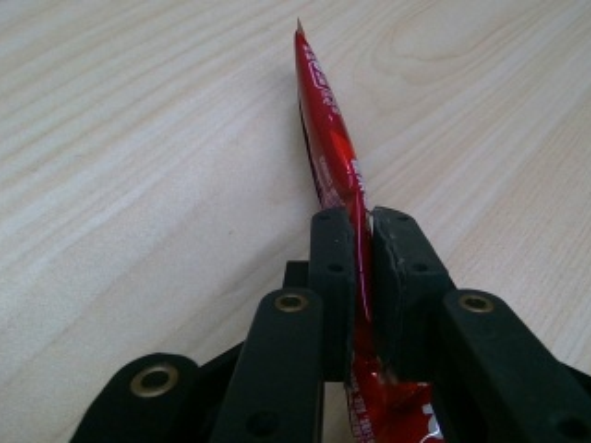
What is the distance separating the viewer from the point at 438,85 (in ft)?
0.536

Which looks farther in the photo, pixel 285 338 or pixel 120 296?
pixel 120 296

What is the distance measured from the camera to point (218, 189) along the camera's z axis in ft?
0.440

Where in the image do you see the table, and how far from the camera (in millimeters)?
(100, 167), 133 millimeters

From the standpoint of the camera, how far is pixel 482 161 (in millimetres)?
151

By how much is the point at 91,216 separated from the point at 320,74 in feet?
0.271

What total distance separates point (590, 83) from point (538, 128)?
0.149 ft

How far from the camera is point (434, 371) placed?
0.245ft

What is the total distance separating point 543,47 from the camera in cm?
18.2

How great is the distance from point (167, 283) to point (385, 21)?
0.468ft

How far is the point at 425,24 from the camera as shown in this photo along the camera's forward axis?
17.7cm

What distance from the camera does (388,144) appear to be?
14.9 centimetres

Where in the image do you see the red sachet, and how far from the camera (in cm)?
(331, 139), 11.3 cm

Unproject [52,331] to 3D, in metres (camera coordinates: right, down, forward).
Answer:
(-0.065, 0.030, 0.113)

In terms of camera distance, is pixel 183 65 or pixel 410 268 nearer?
pixel 410 268

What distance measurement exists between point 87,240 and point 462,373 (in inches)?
4.30

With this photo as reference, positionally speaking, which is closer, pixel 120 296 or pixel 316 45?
pixel 120 296

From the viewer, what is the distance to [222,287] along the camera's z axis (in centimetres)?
12.2

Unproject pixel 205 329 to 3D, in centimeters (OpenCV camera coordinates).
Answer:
(-2.5, 3.1, 11.6)
